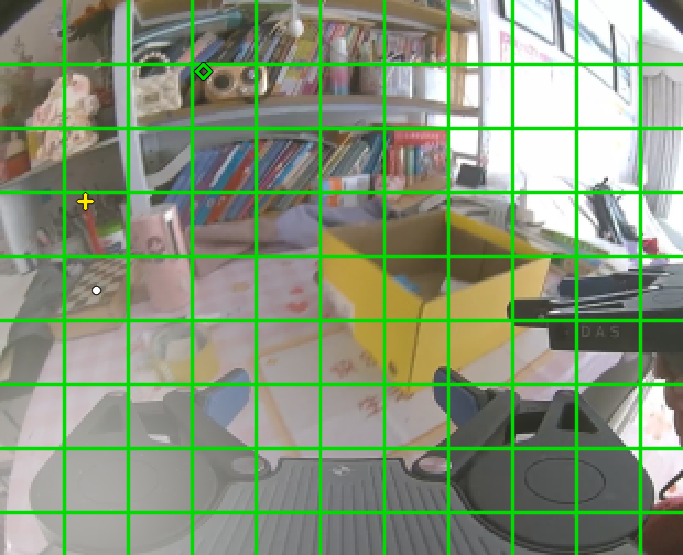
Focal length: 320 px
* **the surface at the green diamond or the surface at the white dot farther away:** surface at the green diamond
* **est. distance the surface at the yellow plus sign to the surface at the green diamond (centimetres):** 38.4
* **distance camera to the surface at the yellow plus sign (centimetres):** 49.9
